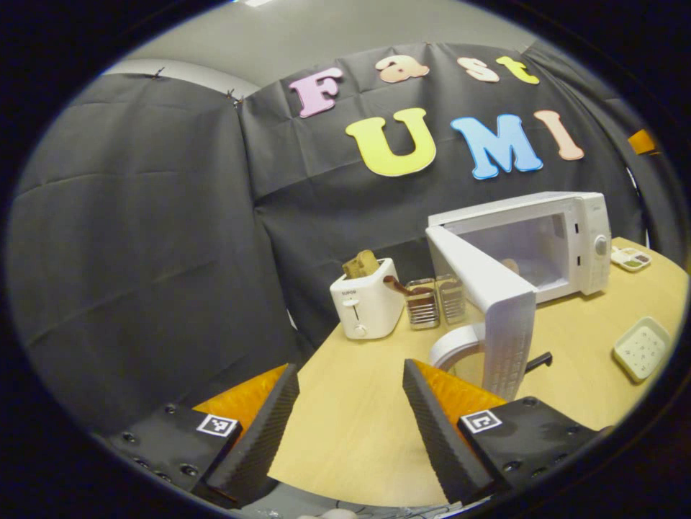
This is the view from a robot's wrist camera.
Could you work out the distance between the toaster @ (365, 303) and the wooden table @ (354, 425)? No need to be exact.

Approx. 311mm.

i need the depth for the toaster @ (365, 303)
No need to be exact.

Approx. 524mm.

Say which is nearer to the lens: the wooden table @ (354, 425) or the surface at (210, 176).

The wooden table @ (354, 425).

How far back from the lens is the surface at (325, 138)? No need to be exact.

Approx. 861mm.

Tell me the distance from the viewpoint to the surface at (311, 168). No need to be exact.

Approx. 879mm.

What depth does the camera see the surface at (205, 233) at? No need to be exact.

Approx. 705mm.

The surface at (273, 129) — depth? No need to be exact.

Approx. 913mm.

